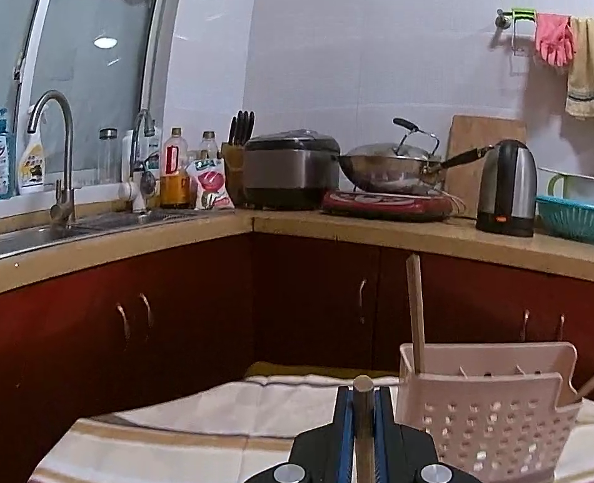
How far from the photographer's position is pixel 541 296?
618mm

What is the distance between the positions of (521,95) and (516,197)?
0.545 metres

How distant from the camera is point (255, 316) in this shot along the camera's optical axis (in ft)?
3.388

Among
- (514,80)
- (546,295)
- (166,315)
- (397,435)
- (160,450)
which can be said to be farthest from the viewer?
(514,80)

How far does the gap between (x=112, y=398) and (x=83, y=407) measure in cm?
6.8

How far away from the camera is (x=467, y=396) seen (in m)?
0.260

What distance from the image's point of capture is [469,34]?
1125mm

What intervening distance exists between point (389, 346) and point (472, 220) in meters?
0.493

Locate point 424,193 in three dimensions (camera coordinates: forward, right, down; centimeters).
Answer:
(98.8, 33.6, -13.6)

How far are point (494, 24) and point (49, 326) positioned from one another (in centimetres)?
149.6

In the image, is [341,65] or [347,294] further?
[341,65]

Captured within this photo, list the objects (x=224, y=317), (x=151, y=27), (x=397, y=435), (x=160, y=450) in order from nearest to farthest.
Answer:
(x=397, y=435) → (x=160, y=450) → (x=224, y=317) → (x=151, y=27)

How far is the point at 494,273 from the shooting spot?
669 mm

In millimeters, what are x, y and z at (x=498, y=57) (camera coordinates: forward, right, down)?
(1083, 641, -663)

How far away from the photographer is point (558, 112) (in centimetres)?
99.4

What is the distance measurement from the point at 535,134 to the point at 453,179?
1.062 feet

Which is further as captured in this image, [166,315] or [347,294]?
[347,294]

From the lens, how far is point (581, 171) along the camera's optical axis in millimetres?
971

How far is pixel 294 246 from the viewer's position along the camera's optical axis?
93.3cm

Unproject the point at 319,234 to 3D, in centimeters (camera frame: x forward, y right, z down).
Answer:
(87.8, 5.0, -1.5)

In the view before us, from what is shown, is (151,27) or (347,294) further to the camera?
(151,27)

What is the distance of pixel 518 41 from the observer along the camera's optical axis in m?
1.029

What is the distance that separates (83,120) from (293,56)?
885 millimetres
